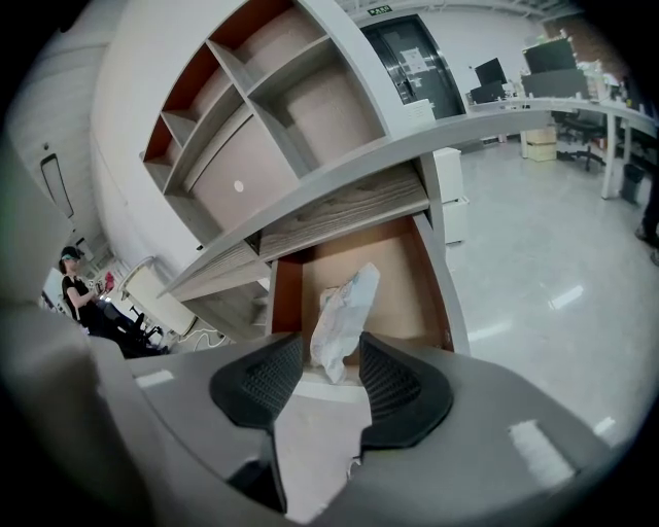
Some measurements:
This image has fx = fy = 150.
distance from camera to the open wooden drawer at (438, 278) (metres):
0.107
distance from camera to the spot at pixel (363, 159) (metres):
0.071
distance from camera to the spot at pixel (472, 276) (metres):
0.609
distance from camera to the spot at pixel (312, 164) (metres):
0.464
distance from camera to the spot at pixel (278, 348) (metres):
0.076
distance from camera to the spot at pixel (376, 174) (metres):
0.134
